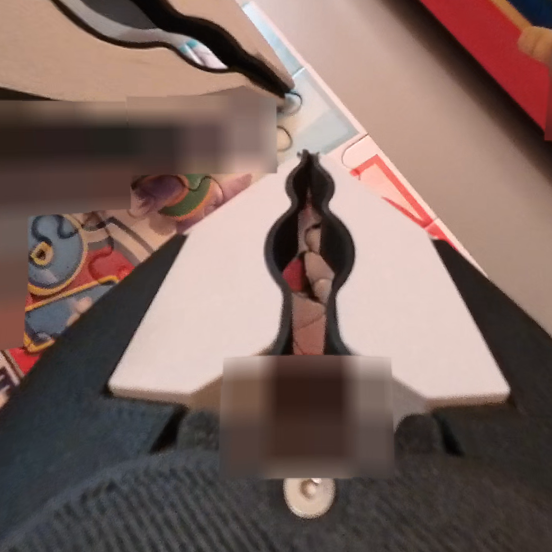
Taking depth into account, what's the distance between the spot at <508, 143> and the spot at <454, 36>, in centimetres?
Just about 4.4 centimetres.

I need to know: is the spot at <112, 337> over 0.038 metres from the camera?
yes

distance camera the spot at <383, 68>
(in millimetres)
151 millimetres.

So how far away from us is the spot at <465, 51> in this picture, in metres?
The spot at <465, 51> sits about 0.147 metres away.

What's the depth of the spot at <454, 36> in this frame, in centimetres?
About 13.5 centimetres.

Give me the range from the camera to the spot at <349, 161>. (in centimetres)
I'd estimate 15.2 centimetres.

